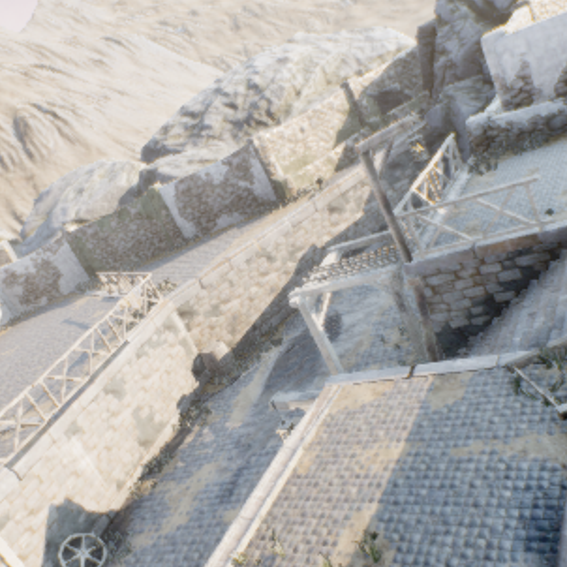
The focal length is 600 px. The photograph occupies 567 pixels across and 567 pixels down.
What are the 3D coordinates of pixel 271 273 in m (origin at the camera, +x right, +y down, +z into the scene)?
(-0.57, -0.33, 24.03)

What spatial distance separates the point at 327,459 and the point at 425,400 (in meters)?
1.73

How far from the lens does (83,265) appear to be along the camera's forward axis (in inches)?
1305

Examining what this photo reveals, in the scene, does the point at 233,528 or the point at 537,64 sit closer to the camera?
the point at 233,528

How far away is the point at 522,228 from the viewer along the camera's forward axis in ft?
42.3

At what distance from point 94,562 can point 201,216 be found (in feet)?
59.8

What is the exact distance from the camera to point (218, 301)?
897 inches

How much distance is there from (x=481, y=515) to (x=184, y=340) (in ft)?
53.0

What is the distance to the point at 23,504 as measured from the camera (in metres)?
14.0

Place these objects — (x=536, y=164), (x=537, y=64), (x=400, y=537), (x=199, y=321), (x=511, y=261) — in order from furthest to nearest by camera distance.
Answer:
(x=199, y=321) → (x=537, y=64) → (x=536, y=164) → (x=511, y=261) → (x=400, y=537)

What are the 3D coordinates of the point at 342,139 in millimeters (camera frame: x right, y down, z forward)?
(2717, -6813, 30006)

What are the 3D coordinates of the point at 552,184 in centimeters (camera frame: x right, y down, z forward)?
(622, -223, 1486)

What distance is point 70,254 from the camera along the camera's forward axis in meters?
33.1

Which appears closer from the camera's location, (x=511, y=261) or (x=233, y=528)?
(x=233, y=528)

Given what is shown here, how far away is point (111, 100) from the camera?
6939 cm

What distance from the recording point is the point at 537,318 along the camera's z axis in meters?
11.3

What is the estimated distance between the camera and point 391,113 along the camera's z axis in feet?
100

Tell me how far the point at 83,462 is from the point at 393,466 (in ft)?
35.7

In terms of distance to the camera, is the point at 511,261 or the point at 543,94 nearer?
the point at 511,261

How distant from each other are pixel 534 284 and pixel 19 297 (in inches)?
1164

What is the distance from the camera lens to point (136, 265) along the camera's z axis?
30633mm

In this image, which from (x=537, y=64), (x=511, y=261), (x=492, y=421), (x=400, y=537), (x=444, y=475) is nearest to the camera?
(x=400, y=537)

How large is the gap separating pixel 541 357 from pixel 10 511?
40.0ft
